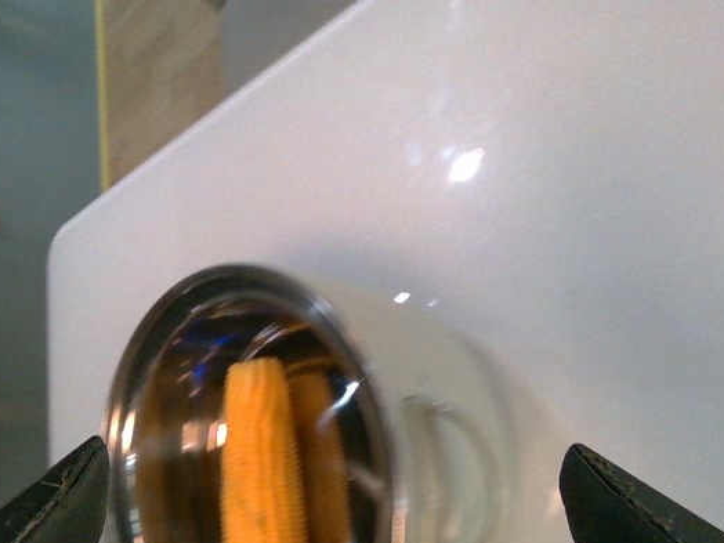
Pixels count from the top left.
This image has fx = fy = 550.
<question>Is the corn located at (263,498) less than 4 inches from where the fingers end?</question>
<answer>Nope.</answer>
